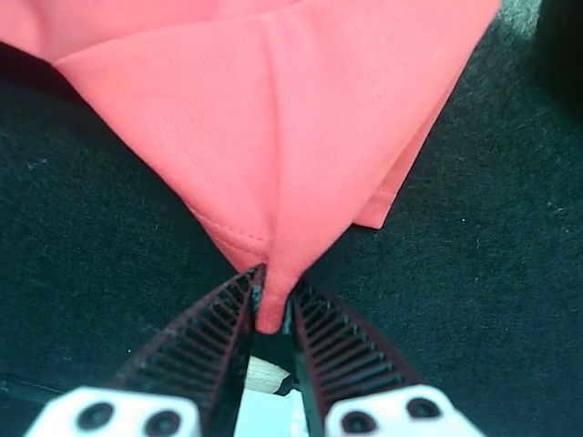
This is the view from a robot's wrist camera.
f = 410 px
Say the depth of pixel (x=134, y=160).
18.2 centimeters

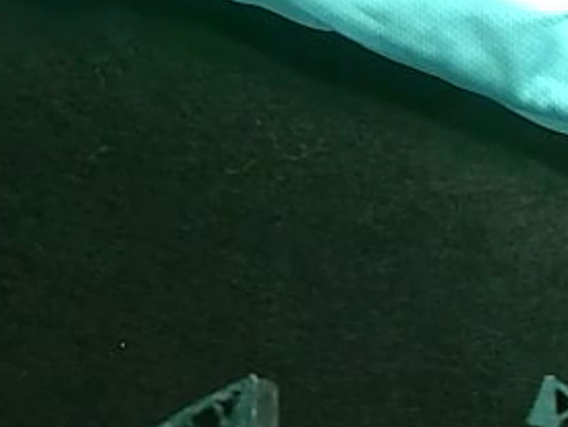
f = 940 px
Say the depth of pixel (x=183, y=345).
27.0 centimeters

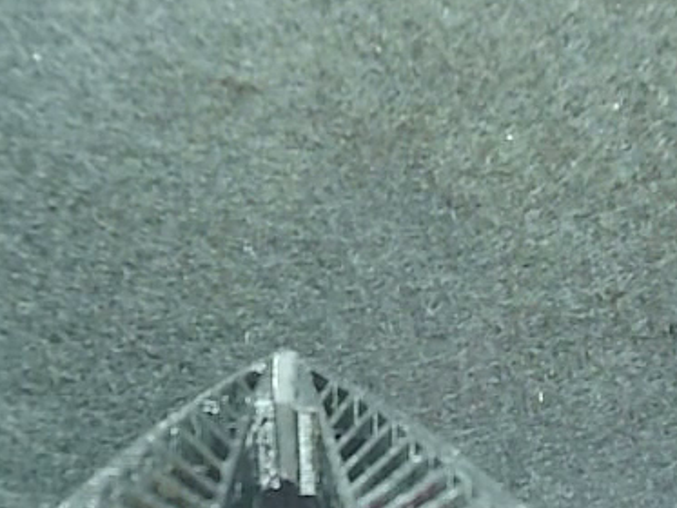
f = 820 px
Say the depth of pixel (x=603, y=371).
13.5 centimeters

